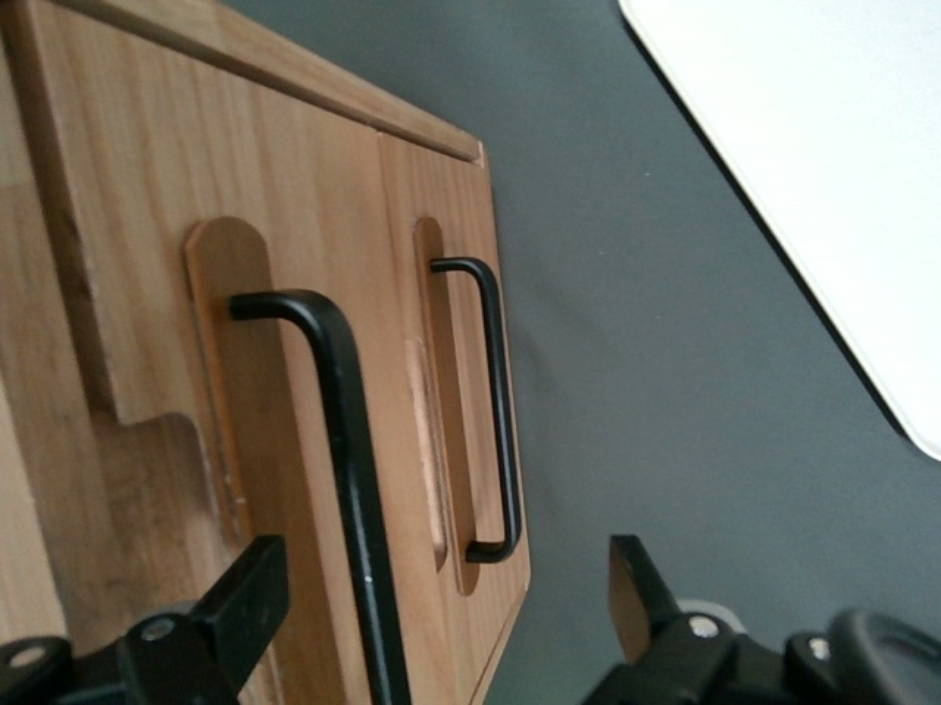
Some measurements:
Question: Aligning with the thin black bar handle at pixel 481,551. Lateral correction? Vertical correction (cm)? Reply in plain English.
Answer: Roughly 1.1 cm to the right and 7.8 cm down.

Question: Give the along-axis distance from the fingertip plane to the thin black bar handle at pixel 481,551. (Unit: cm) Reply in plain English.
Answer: 15.3 cm in the pointing direction.

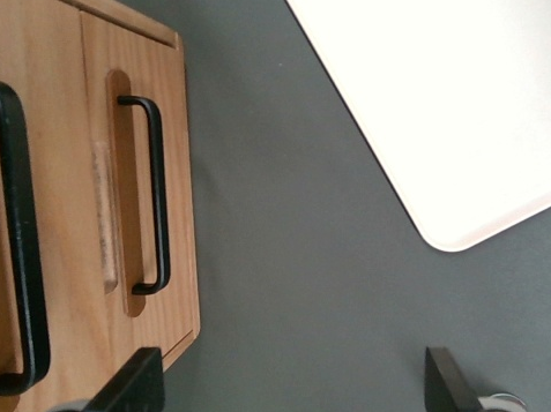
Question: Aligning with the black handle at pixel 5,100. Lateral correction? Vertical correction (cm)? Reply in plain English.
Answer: Roughly 14.5 cm to the left and 9.5 cm up.

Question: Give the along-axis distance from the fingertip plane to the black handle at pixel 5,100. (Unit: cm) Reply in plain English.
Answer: 7.6 cm in the pointing direction.

